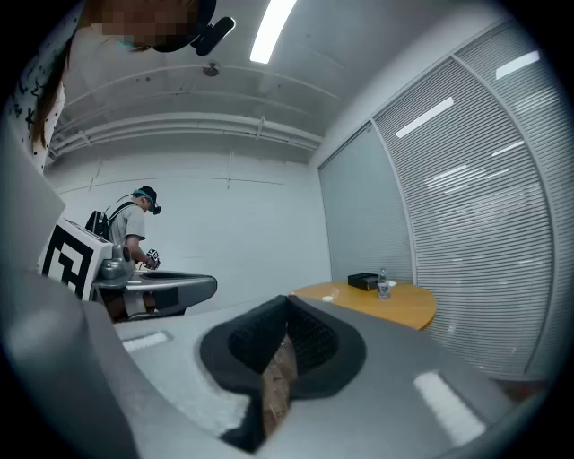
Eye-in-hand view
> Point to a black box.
x=362, y=280
